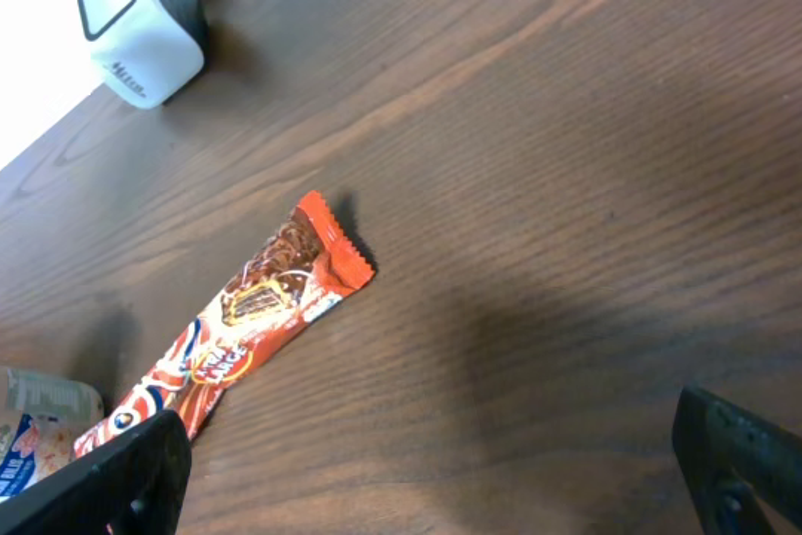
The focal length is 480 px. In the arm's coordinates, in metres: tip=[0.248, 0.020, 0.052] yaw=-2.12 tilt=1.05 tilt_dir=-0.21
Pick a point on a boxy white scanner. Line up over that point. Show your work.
Boxy white scanner: at (147, 34)
Where the gripper would land: (523, 477)
Gap right in the picture: about -0.250 m
Gap up in the picture: about 0.326 m
Picture right, in the arm's axes = (cos(yaw), sin(yaw)) = (cos(-2.12), sin(-2.12)) = (-0.522, -0.853)
Picture up, in the arm's axes = (-sin(yaw), cos(yaw)) = (0.853, -0.522)
Move = gap right * picture right + gap up * picture up = -0.250 * (-0.522, -0.853) + 0.326 * (0.853, -0.522) = (0.409, 0.043) m
Goal = tip + move = (0.248, 0.020) + (0.409, 0.043) = (0.657, 0.063) m
Length of the move = sqrt(0.409^2 + 0.043^2) = 0.411 m
Lined up to begin with (within 0.02 m)? 0.411 >= 0.02, so no
